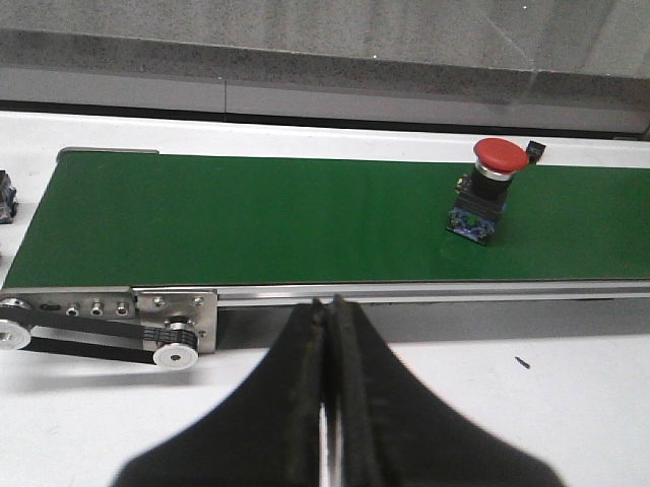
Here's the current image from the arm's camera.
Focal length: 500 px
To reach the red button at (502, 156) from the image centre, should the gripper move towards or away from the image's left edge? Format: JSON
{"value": "away from"}
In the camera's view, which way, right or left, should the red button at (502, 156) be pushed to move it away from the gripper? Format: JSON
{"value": "right"}
